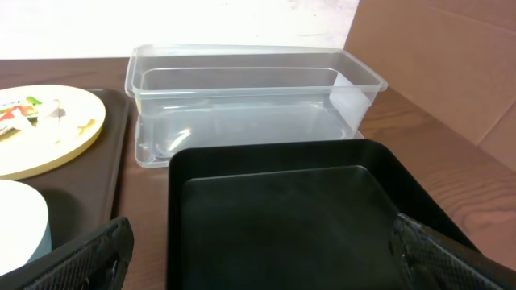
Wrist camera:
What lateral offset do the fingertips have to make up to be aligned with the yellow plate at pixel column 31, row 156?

26.1 centimetres left

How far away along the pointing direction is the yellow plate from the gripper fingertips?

19.2 centimetres

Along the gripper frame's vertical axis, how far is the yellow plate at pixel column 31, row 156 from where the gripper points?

6.7 centimetres down

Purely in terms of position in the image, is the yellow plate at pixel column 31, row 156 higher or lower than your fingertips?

higher

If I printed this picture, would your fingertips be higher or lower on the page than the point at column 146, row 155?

lower

